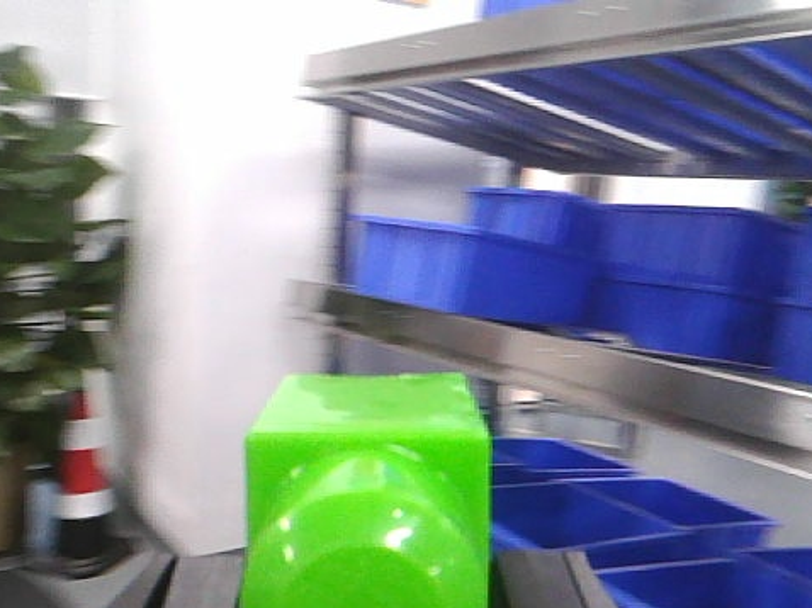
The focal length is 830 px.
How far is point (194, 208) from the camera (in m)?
1.970
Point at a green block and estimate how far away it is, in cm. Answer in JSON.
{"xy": [366, 544], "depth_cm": 8.5}
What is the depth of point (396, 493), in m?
0.090
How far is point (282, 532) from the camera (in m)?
0.089
